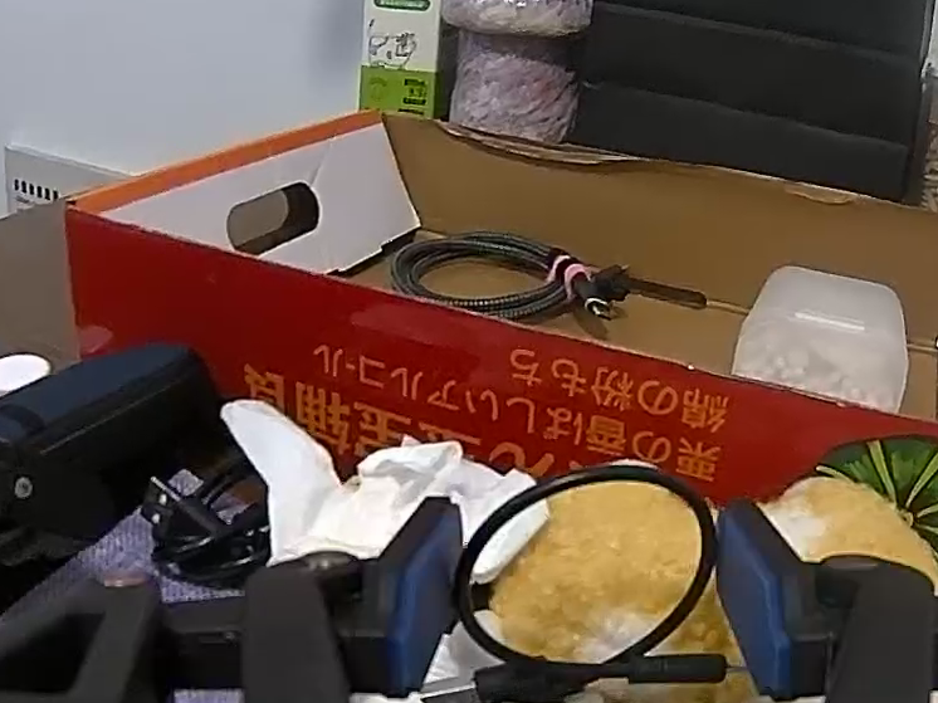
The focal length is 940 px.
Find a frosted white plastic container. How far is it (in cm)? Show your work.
Location: (822, 333)
Edges: (748, 316), (907, 352)
Size in pixels = √((907 - 748)² + (352 - 316)²) = 163 px
True size ≈ 6.3 cm
Depth = focal length · true size / size in pixels = 940 · 6.3 / 163 = 36.3 cm
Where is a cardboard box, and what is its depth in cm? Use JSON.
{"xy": [306, 345], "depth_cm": 27.3}
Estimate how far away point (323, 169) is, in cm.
44.6
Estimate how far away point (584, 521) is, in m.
0.200
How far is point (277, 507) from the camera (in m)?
0.206
